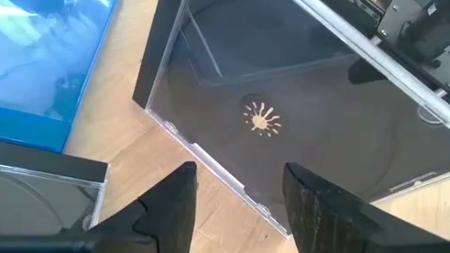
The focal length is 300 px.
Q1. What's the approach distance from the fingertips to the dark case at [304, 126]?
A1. Around 3.5 cm.

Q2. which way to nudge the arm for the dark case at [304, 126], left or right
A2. Right.

